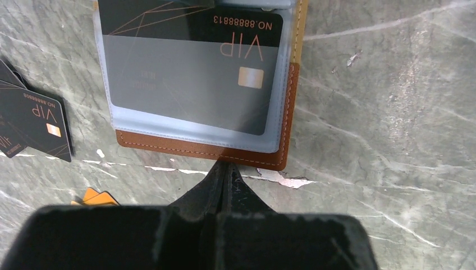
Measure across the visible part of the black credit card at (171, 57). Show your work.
True size ≈ 8.4 cm
Opposite edges: (104, 46), (274, 74)
Size in the image = √((274 - 104)² + (74 - 46)²) = 172 px
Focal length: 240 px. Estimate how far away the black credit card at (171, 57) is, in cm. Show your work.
Distance from the camera = focal length · true size / size in the image = 240 · 8.4 / 172 = 11.7 cm
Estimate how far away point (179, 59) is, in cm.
11.3
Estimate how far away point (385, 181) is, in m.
0.130
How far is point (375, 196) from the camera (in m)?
0.136
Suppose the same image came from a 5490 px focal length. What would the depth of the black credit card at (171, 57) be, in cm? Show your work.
Distance from the camera = focal length · true size / size in the image = 5490 · 8.4 / 172 = 268.1 cm
